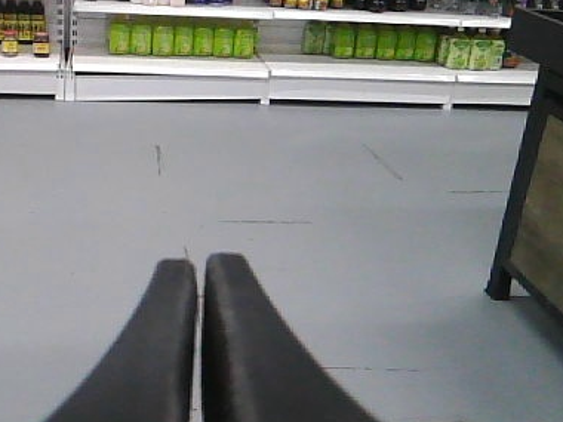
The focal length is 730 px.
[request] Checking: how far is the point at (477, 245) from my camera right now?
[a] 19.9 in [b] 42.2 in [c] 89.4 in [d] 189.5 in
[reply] [c] 89.4 in
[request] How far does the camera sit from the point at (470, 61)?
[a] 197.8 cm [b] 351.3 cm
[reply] [b] 351.3 cm
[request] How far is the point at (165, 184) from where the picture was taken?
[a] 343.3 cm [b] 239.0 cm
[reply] [b] 239.0 cm
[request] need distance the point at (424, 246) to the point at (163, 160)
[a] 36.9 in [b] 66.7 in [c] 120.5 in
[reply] [a] 36.9 in
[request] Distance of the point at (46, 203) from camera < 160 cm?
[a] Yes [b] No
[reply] [b] No
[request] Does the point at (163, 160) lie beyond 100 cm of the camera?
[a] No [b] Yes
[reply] [b] Yes
